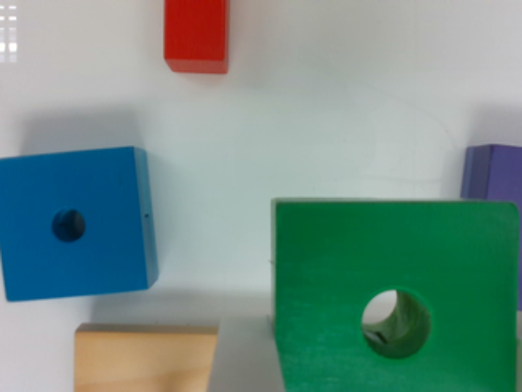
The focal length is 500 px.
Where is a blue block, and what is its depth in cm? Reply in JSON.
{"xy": [77, 224], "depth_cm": 26.7}
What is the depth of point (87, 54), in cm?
26.6
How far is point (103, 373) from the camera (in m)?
0.254
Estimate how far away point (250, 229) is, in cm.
27.2
